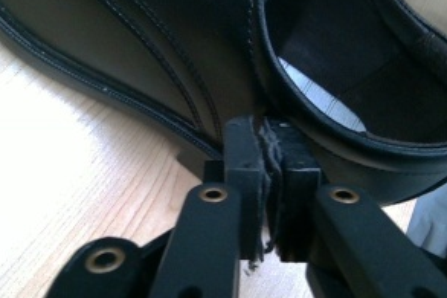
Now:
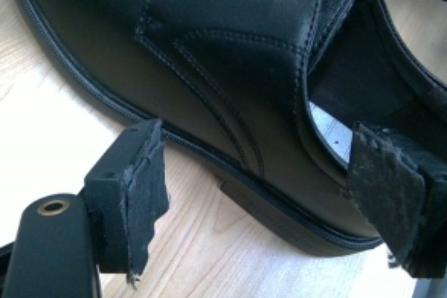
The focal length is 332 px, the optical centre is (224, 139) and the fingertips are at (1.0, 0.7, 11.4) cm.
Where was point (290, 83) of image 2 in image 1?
[243, 2]
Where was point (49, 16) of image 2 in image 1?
out of view
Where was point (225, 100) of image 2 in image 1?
[166, 34]
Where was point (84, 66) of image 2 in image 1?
[4, 6]
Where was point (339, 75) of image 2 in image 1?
[315, 27]
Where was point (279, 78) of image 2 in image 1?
out of view
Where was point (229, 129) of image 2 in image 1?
[175, 74]
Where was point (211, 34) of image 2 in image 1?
out of view
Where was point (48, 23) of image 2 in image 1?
out of view
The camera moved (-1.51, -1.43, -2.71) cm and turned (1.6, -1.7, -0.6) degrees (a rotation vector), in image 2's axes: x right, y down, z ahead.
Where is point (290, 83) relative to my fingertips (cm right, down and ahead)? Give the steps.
In image 1: (243, 2)
Lens distortion: small
Without the rotation = (243, 2) rotated by (-1.6, 1.7, 0.6) degrees = (254, 13)
Shift in y = 13 - 83 = -70 px
Pixels from centre = 13 - 139 = -126 px
Depth = (focal length × move down - pixels from centre × move ahead) / shift = (332 × (-1.43) - (-126) × (-2.71)) / (-70) = (-474.76 - 341.46) / (-70) = -816.22 / (-70) = 11.7 cm
Right of the camera = (x - centre x) × depth / focal length = (290 - 224) × 11.7 / 332 = 2.3 cm
Down from the camera = (y - centre y) × depth / focal length = (83 - 139) × 11.7 / 332 = -2.0 cm
Offset = (right, down, depth) - fingertips = (2.3, -2.0, 11.7) - (1.0, 0.7, 11.4) = (1.3, -2.7, 0.3) cm
Would closing now pinch that exact spot? no
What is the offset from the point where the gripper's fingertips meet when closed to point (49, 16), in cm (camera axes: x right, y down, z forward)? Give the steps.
In image 1: out of view, so can't triangulate
Depth by eye ≈ 16.8 cm
Right of the camera = (x - centre x) × depth / focal length = (49 - 224) × 16.8 / 332 = -8.9 cm
Down from the camera = (y - centre y) × depth / focal length = (16 - 139) × 16.8 / 332 = -6.2 cm
Offset = (right, down, depth) - fingertips = (-8.9, -6.2, 16.8) - (1.0, 0.7, 11.4) = (-9.9, -6.9, 5.4) cm
Would closing now pinch that exact spot? no
